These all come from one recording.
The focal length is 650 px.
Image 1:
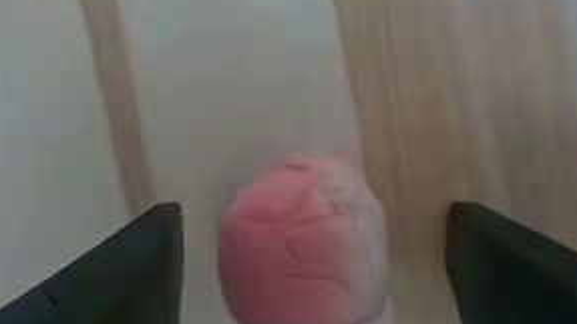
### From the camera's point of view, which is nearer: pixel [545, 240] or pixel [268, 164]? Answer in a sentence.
Out of pixel [545, 240] and pixel [268, 164], closest to the camera is pixel [545, 240].

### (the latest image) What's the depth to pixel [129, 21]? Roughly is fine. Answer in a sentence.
The camera sees pixel [129, 21] at a depth of 4 inches.

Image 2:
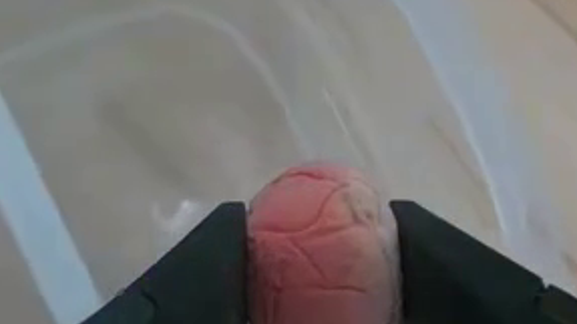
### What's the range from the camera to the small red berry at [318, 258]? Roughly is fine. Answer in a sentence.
The camera sees the small red berry at [318, 258] at a depth of 4 inches.

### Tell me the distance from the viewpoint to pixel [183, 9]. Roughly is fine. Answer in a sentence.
In this image, the depth of pixel [183, 9] is roughly 8 inches.

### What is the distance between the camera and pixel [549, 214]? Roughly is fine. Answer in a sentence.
Pixel [549, 214] lies at roughly 8 inches from the camera.

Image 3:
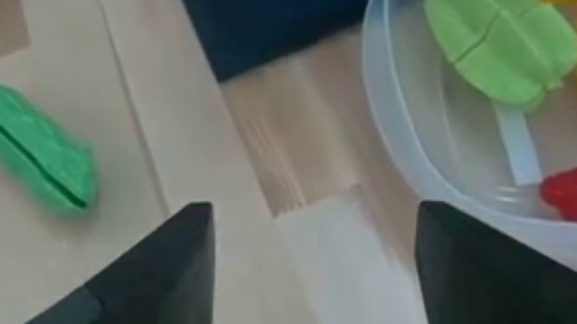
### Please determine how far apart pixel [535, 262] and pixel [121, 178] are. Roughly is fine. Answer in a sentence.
The estimated distance from pixel [121, 178] to pixel [535, 262] is 10 inches.

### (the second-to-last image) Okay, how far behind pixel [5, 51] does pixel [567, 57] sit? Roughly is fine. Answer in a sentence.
Depth-wise, pixel [567, 57] exceeds pixel [5, 51] by 2 inches.

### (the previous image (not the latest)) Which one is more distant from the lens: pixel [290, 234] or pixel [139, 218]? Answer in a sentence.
Between pixel [290, 234] and pixel [139, 218], the object deeper in the scene is pixel [139, 218].

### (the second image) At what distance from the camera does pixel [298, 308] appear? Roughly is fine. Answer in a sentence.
The z-distance from the camera to pixel [298, 308] is 4 inches.

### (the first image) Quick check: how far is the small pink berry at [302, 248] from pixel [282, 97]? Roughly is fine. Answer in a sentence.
The Euclidean distance from the small pink berry at [302, 248] to pixel [282, 97] measures 1 inch.

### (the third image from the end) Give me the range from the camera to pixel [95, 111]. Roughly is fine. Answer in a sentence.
Pixel [95, 111] sits 5 inches from the camera.

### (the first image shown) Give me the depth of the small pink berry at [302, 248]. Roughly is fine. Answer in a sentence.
The small pink berry at [302, 248] sits 4 inches from the camera.

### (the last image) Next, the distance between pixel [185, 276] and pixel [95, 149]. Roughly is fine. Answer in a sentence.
The segment joining pixel [185, 276] and pixel [95, 149] has a length of 10 inches.

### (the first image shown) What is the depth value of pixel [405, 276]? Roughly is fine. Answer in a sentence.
The range from the camera to pixel [405, 276] is 4 inches.

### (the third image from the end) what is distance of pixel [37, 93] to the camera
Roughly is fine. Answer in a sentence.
Pixel [37, 93] appears at a camera distance of 5 inches.

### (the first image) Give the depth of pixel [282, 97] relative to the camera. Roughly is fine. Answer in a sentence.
Measured from the camera, pixel [282, 97] is 4 inches away.

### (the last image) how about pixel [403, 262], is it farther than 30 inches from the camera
no

